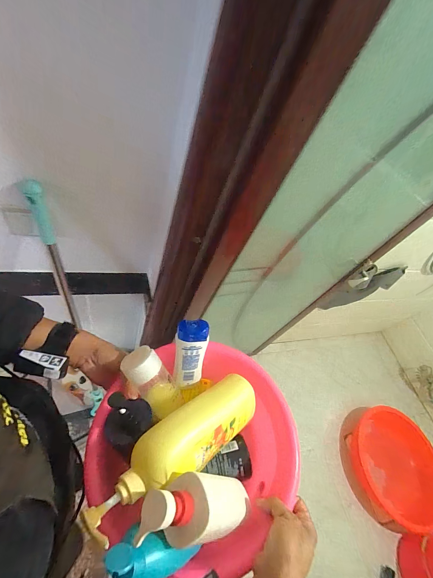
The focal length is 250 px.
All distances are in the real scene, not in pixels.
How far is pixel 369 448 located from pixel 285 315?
3.534 ft

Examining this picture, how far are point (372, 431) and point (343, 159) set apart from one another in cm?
173.0

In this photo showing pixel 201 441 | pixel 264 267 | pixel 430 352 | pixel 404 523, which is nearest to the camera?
pixel 201 441

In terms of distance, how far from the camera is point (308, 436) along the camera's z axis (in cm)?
155.7

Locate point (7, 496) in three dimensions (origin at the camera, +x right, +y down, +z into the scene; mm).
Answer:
(-179, 177, 218)

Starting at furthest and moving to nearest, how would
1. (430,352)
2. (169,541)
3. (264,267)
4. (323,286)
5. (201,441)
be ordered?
(430,352) → (323,286) → (264,267) → (201,441) → (169,541)

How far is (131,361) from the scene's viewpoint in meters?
0.412

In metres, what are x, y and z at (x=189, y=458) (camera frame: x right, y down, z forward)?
(-0.037, 0.237, 0.357)

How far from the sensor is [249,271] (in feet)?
2.189

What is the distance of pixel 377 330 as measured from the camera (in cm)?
200.5

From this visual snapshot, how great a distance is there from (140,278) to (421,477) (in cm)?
177.6

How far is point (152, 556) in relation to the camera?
11.26 inches

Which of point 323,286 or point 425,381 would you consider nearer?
point 323,286

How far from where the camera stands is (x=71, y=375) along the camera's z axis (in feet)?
3.557

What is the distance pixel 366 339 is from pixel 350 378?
13.21 inches

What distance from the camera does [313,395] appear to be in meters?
1.711

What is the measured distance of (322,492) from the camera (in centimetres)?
138.5

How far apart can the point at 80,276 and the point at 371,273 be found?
3.681 feet

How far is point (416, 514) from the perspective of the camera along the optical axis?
1.293 m

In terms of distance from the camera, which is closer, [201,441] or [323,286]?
[201,441]

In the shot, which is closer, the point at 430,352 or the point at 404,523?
the point at 404,523

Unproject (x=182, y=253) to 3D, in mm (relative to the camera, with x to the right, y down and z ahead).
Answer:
(-99, -102, 730)

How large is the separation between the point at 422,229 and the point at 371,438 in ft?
4.243
